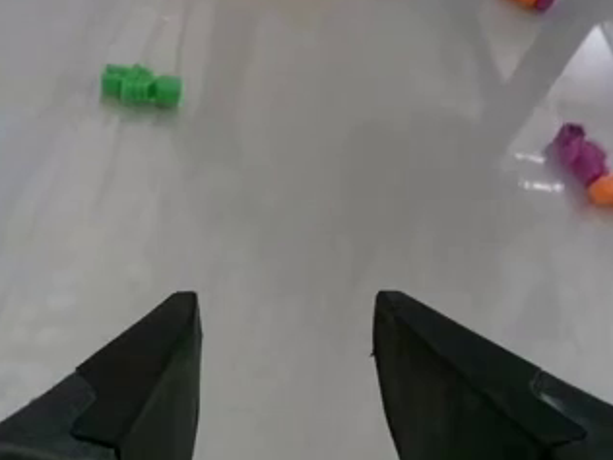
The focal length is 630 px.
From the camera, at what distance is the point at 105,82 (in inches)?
10.08

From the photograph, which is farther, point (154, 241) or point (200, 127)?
point (200, 127)

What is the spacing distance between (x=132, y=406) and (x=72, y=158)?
0.615ft

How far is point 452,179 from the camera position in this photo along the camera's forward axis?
296mm

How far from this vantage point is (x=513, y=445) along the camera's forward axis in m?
0.066

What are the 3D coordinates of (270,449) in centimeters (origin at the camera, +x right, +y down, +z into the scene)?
(-1.1, 6.3, 18.3)

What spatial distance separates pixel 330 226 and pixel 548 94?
0.188 m

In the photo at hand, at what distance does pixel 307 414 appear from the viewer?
19.5 centimetres

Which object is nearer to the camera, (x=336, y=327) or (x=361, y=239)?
(x=336, y=327)

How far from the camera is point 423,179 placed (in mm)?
289

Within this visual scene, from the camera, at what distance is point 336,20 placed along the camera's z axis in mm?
359

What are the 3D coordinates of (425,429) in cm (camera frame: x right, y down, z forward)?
(1.6, 2.7, 8.7)

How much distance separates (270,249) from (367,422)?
71mm

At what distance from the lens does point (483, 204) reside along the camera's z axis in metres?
0.290

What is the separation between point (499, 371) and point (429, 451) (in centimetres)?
1.6

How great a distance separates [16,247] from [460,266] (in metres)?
0.168

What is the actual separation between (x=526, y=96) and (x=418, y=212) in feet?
0.440

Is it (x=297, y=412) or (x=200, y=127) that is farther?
(x=200, y=127)

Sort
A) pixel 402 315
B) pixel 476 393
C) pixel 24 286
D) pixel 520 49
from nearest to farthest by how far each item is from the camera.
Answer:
pixel 476 393 < pixel 402 315 < pixel 24 286 < pixel 520 49

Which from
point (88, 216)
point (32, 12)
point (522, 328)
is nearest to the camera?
point (88, 216)

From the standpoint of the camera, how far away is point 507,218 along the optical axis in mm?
289

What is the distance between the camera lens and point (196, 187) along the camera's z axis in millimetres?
243

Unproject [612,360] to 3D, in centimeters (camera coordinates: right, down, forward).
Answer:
(11.3, 4.8, 25.1)
